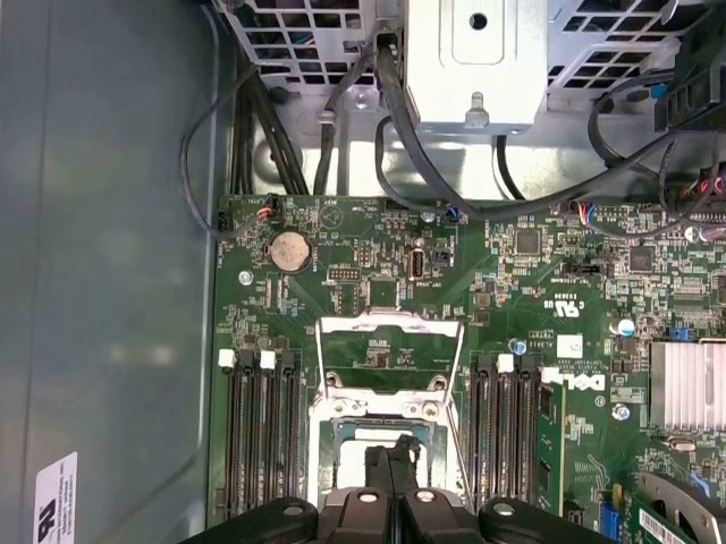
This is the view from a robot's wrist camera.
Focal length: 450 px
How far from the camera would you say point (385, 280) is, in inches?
9.3 in or so.
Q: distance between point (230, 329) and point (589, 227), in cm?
About 18.8 cm.
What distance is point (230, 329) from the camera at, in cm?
Its depth is about 23.8 cm.
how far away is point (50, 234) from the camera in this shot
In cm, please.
I'd say 11.5 cm.
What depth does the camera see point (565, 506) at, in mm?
Looks like 222 mm.
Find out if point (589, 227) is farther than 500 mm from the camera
no
